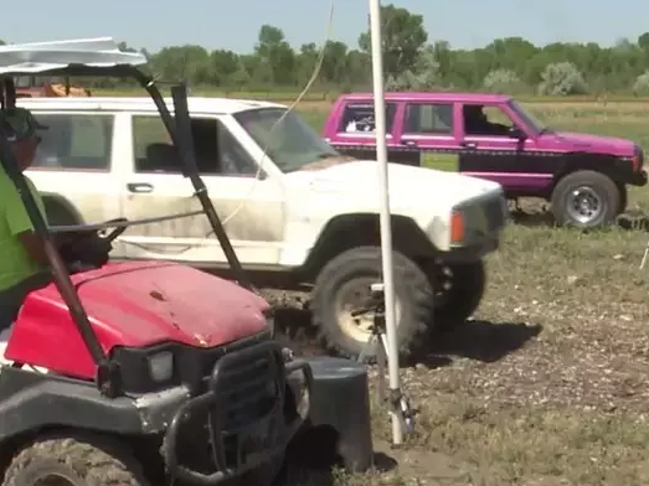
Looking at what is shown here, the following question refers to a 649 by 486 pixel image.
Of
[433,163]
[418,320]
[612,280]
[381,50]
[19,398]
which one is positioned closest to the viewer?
[19,398]

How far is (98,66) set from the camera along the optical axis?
216 inches

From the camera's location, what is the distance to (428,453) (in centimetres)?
702

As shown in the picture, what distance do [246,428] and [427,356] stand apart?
4.08 m

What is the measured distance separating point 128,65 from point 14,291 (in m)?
1.07

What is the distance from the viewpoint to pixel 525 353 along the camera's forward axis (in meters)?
9.53

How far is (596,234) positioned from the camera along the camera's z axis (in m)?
15.7

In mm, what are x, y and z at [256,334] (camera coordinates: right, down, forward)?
(-282, 375, 5636)

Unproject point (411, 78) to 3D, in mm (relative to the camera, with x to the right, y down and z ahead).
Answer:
(3358, -6383, 53223)

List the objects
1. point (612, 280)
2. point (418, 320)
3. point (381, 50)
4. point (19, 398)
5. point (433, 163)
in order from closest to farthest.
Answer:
point (19, 398)
point (381, 50)
point (418, 320)
point (612, 280)
point (433, 163)

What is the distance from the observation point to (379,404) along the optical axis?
7.69 meters

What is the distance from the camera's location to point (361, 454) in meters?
6.42

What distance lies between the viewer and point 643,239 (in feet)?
49.3

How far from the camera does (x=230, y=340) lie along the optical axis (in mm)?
5426

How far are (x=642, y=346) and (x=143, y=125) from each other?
3833 mm

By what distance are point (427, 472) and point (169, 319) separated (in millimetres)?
1964

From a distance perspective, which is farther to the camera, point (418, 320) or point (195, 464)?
point (418, 320)

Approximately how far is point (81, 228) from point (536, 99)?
58.0m

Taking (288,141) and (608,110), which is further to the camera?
(608,110)

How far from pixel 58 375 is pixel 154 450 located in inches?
18.6

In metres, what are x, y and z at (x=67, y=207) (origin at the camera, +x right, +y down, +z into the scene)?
(-1.86, -0.25, 9.77)

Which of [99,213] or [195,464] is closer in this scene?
[195,464]

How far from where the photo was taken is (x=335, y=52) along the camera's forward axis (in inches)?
457
